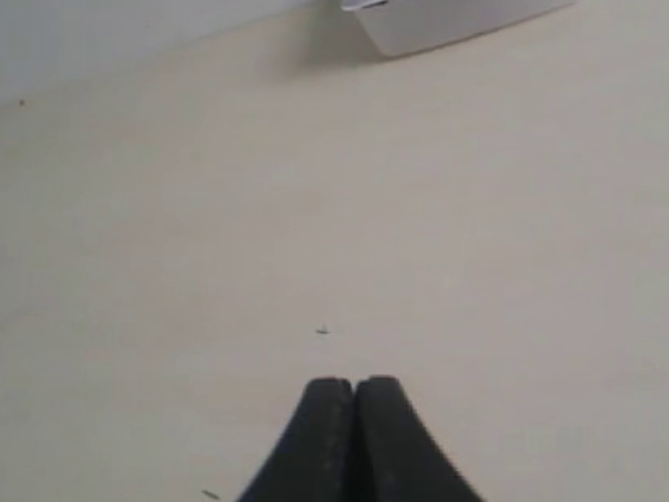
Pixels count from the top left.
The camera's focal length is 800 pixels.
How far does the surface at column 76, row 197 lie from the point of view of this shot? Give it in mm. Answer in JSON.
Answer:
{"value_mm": 744}
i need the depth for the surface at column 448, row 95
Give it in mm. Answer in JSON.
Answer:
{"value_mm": 556}
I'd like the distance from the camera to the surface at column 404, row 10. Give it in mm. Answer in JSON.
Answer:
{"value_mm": 575}
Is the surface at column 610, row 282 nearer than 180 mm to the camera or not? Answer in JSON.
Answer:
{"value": false}
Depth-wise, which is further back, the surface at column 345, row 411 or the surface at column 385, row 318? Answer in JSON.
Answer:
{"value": "surface at column 385, row 318"}
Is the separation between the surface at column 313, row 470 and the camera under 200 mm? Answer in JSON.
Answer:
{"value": true}
